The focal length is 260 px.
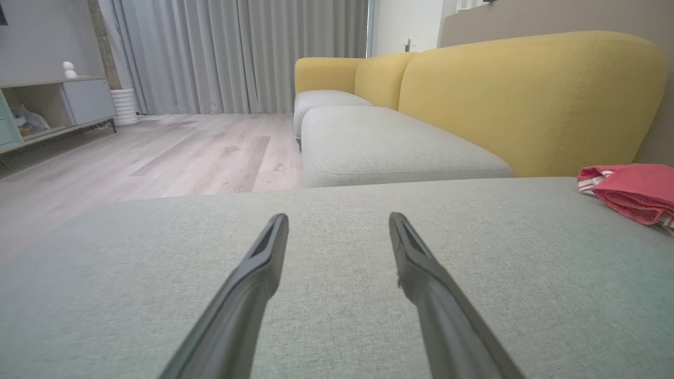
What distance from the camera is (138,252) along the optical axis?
0.269 meters

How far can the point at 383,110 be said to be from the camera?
1331 mm

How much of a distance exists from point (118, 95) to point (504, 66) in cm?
315.8

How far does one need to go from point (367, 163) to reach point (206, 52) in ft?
11.084

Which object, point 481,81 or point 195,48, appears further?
point 195,48

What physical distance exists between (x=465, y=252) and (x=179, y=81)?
386.7cm

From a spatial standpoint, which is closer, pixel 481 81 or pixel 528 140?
pixel 528 140

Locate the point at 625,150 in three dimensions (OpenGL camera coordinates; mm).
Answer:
(757, 132, -636)

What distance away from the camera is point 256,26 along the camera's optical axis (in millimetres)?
3000

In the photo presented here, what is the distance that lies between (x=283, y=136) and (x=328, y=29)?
1792mm

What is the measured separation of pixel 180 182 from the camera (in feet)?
4.430

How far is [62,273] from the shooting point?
24.2 cm

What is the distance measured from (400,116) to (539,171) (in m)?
0.632

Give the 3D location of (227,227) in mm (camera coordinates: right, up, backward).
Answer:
(-132, -33, -308)

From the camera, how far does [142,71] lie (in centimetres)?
301.6

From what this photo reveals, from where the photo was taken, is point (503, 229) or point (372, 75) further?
point (372, 75)

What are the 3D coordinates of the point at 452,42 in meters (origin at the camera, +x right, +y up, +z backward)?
(0.685, 0.940, -1.500)

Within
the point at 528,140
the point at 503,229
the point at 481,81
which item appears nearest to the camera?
the point at 503,229

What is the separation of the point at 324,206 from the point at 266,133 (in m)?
2.167

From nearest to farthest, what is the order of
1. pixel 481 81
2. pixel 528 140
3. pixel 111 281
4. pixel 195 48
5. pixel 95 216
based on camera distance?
1. pixel 111 281
2. pixel 95 216
3. pixel 528 140
4. pixel 481 81
5. pixel 195 48

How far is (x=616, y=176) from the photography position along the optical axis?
0.366 metres

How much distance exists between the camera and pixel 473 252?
263mm

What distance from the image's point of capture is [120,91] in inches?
95.18
